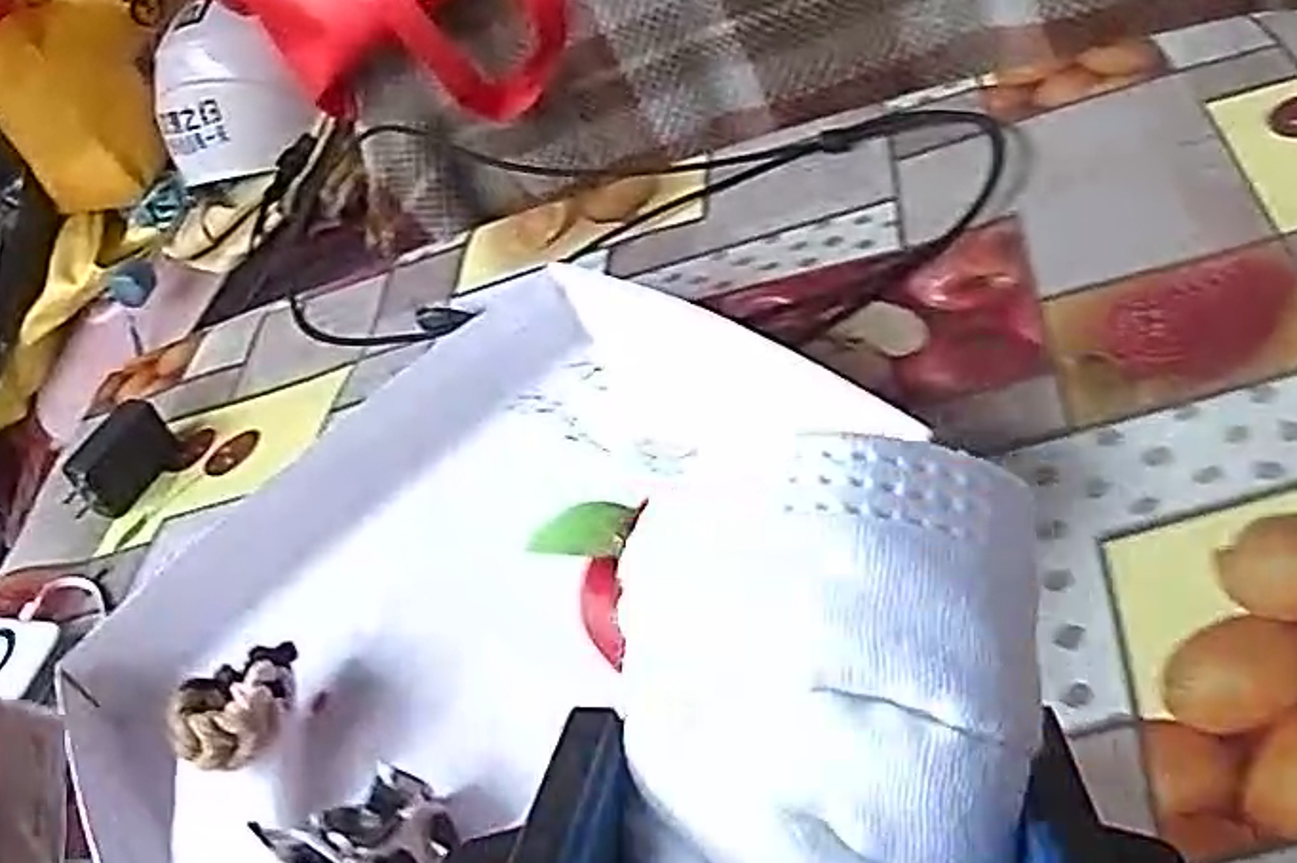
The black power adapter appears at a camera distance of 0.60 m.
